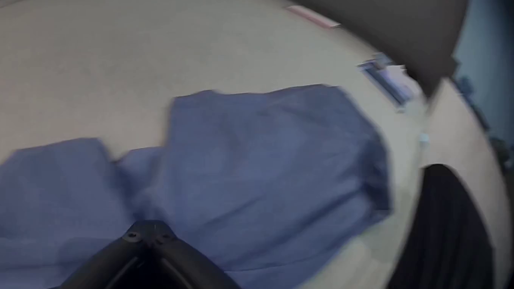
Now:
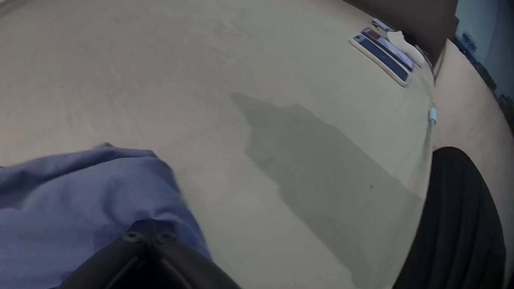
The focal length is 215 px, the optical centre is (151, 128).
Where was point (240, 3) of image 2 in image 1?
[260, 23]
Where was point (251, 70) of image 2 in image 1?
[274, 78]
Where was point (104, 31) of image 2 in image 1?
[137, 26]
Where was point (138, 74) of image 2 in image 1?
[175, 66]
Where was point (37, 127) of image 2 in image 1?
[76, 98]
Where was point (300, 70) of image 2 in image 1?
[313, 85]
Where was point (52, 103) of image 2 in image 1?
[91, 79]
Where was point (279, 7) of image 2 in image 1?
[295, 31]
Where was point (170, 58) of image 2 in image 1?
[204, 58]
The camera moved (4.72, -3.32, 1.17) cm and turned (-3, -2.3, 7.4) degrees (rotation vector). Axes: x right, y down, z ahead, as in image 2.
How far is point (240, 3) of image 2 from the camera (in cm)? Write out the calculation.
Same point in image 1: (260, 23)
Lens distortion: too large to triangulate
Depth by eye ≈ 41.0 cm
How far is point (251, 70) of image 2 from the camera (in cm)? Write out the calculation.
Same point in image 1: (274, 78)
Lens distortion: too large to triangulate
Depth by eye ≈ 24.1 cm
